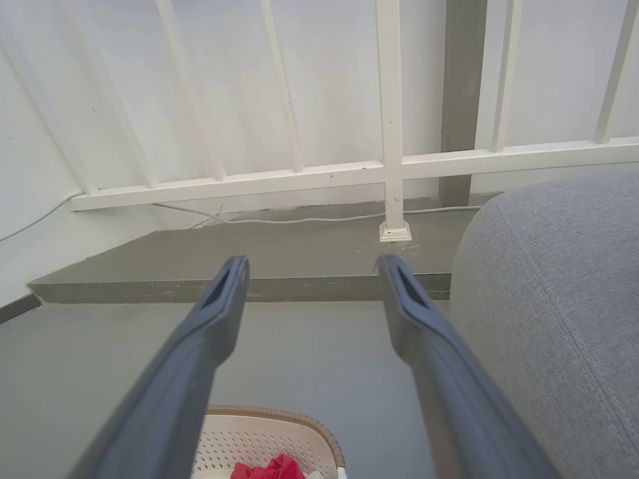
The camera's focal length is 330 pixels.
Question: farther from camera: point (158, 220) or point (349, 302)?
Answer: Point (158, 220)

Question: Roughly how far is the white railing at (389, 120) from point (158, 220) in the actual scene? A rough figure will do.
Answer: 75 cm

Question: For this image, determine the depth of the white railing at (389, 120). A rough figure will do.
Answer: 63 cm

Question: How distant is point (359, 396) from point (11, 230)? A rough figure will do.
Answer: 92 cm

